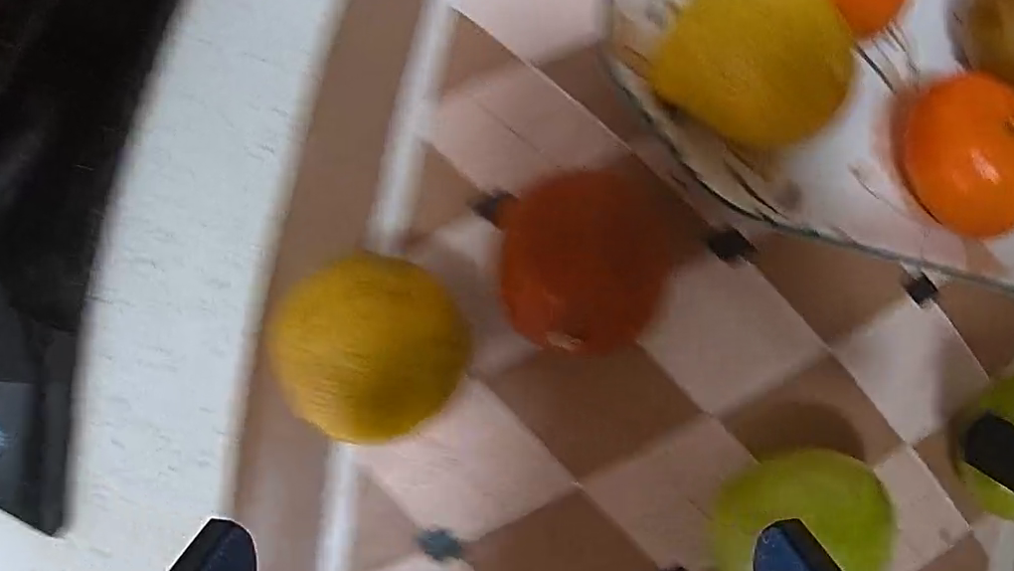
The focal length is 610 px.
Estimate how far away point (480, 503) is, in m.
0.206
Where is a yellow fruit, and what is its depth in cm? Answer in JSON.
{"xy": [368, 362], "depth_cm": 16.3}
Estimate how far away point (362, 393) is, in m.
0.164
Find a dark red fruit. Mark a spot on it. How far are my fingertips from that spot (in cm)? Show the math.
Where the fingertips would meet: at (501, 503), depth: about 13.1 cm
Dark red fruit: at (581, 262), depth: about 15.9 cm
Forward = object depth - fingertip depth = 15.9 - 13.1 = 2.8 cm
Right of the fingertips: about 2.1 cm
Down from the fingertips: about -5.7 cm
Total distance = sqrt(forward^2 + right^2 + down^2) = sqrt(2.8^2 + 2.1^2 + (-5.7)^2) = 6.7 cm
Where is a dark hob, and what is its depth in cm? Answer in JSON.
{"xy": [51, 269], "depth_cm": 22.7}
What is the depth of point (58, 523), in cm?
21.9
